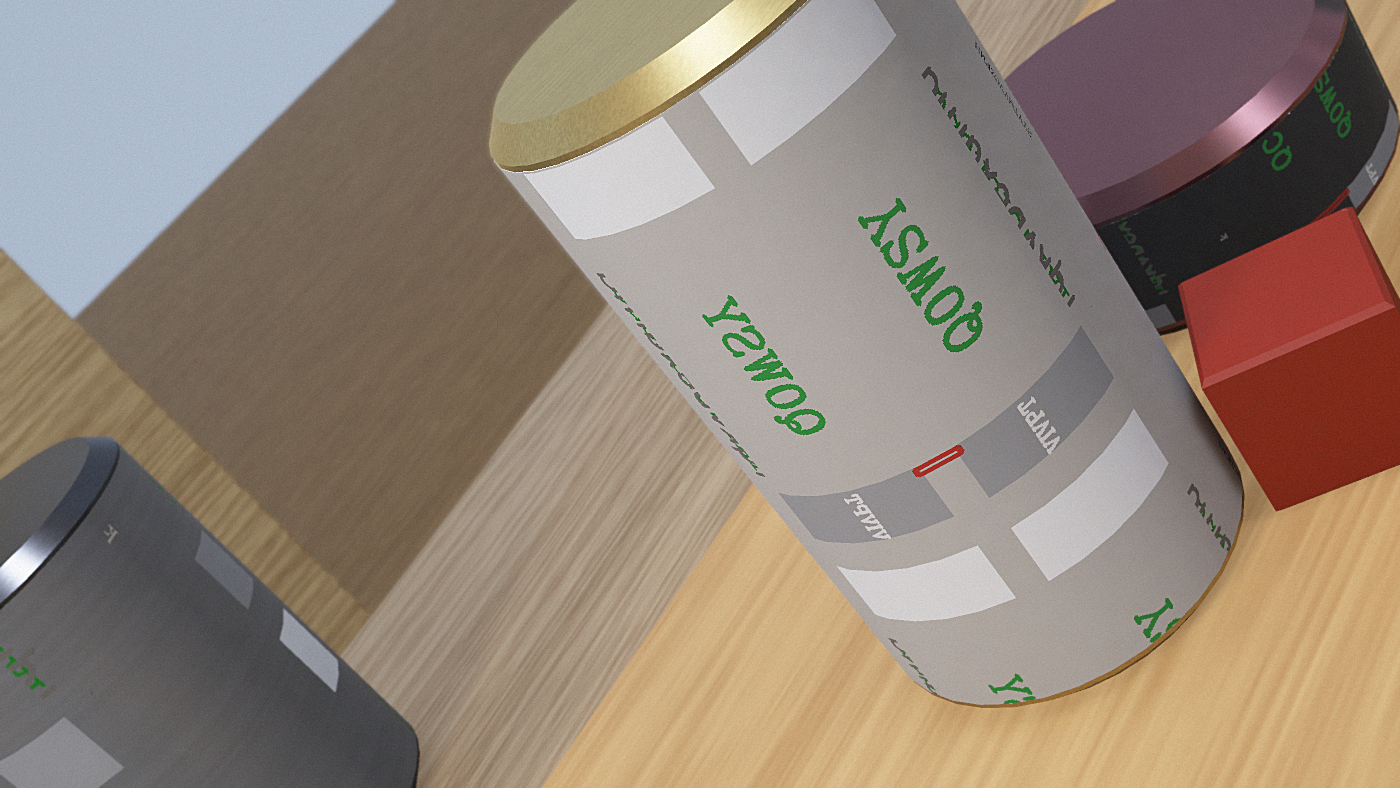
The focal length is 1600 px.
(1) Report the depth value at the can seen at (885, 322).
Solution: 21 centimetres
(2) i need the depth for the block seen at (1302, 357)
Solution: 24 centimetres
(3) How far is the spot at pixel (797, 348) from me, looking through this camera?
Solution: 21 centimetres
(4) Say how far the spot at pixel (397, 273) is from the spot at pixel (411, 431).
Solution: 73 centimetres
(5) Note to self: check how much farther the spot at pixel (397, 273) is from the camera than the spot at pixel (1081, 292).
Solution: 277 centimetres
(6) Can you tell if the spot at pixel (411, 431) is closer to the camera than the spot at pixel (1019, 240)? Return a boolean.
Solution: false
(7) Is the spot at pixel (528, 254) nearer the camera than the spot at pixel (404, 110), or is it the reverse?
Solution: the spot at pixel (528, 254)
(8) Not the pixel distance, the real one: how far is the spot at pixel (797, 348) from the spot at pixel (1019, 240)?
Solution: 3 centimetres
